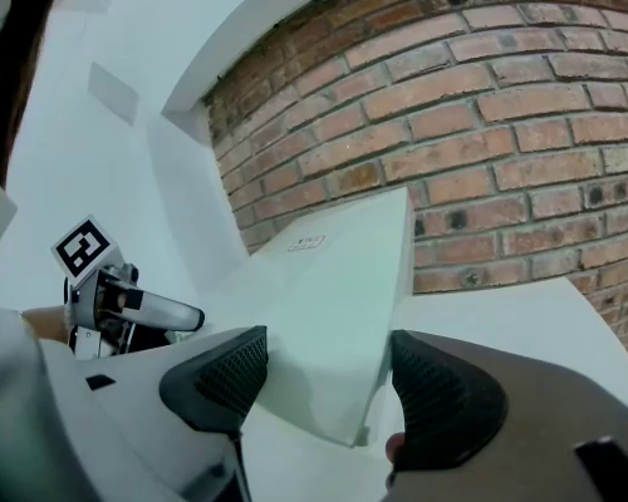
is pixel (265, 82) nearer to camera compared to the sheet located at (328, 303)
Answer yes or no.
No
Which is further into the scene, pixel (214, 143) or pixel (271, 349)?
Pixel (214, 143)
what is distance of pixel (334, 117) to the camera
Approx. 31.7 cm
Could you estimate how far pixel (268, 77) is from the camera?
Approx. 34.9 cm
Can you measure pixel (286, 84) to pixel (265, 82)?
Approx. 7.2 cm
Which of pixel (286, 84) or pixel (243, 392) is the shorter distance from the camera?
Pixel (243, 392)
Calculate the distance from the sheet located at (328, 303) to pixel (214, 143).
Approx. 64.5 cm
